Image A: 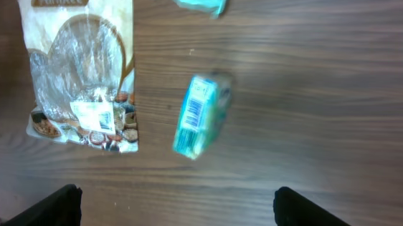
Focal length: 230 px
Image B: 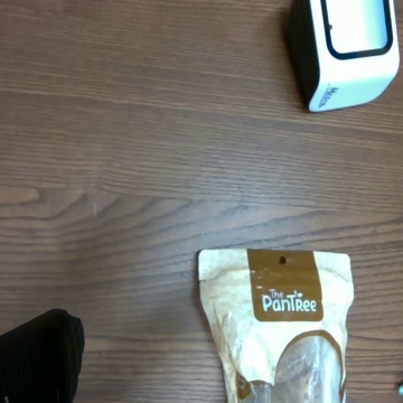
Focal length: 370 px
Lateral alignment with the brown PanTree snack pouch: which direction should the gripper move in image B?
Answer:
right
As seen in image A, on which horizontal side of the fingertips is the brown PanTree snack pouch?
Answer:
left
